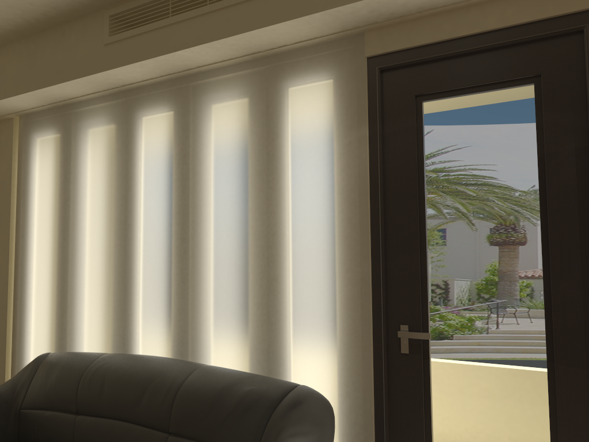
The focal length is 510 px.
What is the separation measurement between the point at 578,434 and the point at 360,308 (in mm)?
1016

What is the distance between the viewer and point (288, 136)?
2740 millimetres

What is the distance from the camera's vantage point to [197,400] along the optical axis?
95.8 inches

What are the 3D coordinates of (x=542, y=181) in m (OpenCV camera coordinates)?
(1.05, -0.17, 2.17)

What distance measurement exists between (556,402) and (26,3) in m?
3.50

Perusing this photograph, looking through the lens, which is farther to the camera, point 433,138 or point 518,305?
point 433,138

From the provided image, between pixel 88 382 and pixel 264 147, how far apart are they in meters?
1.62

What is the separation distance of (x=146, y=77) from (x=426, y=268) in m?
2.06

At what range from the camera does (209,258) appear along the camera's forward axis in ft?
9.69

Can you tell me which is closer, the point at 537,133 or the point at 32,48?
the point at 537,133

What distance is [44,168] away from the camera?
12.4 feet

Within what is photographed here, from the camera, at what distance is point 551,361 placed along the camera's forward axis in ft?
6.93

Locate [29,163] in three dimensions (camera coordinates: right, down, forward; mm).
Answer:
(-2010, -438, 3861)

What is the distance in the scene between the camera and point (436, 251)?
7.83 feet

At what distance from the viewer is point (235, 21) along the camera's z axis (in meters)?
2.61

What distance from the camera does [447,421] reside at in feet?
7.60

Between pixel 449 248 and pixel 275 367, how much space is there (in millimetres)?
1090

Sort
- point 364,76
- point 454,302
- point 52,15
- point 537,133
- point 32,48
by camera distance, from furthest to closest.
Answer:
point 32,48 → point 52,15 → point 364,76 → point 454,302 → point 537,133

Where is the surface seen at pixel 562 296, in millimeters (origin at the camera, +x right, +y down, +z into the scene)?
(1100, 308, 2091)

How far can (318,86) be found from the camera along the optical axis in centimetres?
267

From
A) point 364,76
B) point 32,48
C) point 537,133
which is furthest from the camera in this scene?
point 32,48

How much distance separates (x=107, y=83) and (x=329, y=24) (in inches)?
62.7
